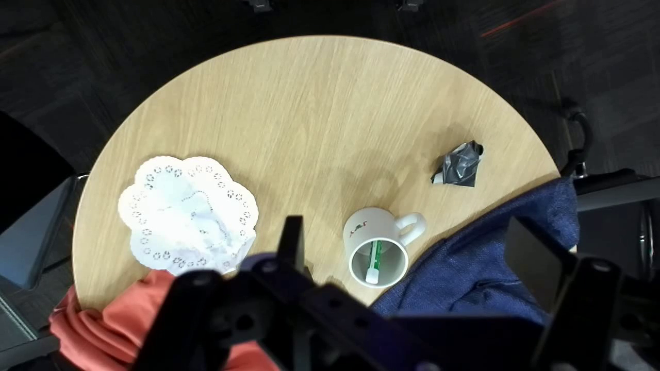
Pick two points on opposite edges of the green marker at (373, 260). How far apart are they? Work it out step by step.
True size ≈ 6.3 cm
Endpoints: (371, 283), (376, 241)
Size in pixels = √((376 − 371)² + (283 − 241)²) = 42 px
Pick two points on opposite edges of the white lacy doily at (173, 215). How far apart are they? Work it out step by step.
True size ≈ 22.9 cm
Endpoints: (119, 215), (258, 215)
Size in pixels = 258 − 119 = 139 px
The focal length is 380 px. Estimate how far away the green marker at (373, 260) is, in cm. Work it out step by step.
Depth = focal length × true size / size in pixels = 380 × 6.3 / 42 = 57.0 cm
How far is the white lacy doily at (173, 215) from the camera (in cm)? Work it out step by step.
Depth = focal length × true size / size in pixels = 380 × 22.9 / 139 = 62.6 cm
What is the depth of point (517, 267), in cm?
15.1
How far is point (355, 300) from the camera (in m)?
0.093
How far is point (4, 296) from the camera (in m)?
1.632
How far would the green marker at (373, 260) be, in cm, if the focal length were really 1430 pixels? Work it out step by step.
Depth = focal length × true size / size in pixels = 1430 × 6.3 / 42 = 214.5 cm
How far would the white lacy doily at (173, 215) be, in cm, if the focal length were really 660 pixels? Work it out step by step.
Depth = focal length × true size / size in pixels = 660 × 22.9 / 139 = 108.7 cm
